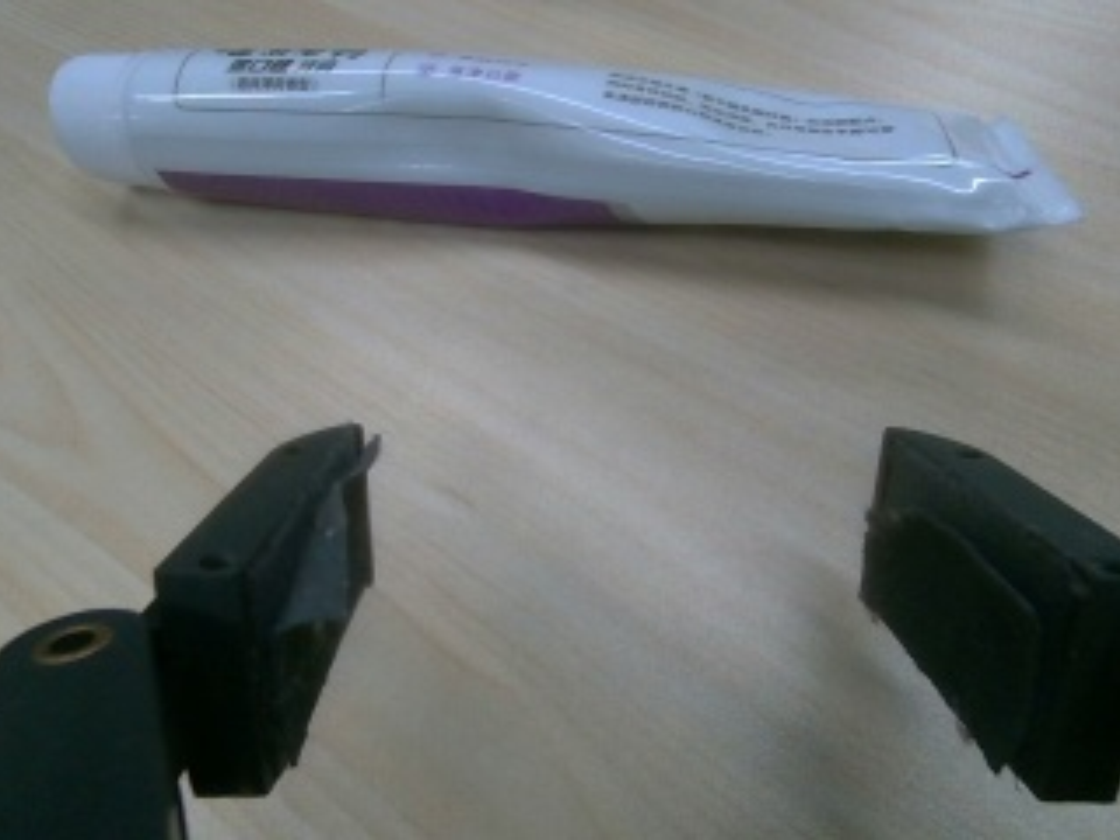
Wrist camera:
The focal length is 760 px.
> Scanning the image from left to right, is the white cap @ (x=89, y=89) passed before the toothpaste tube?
yes
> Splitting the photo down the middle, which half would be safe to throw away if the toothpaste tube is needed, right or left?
right
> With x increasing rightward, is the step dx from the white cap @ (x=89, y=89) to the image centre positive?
yes
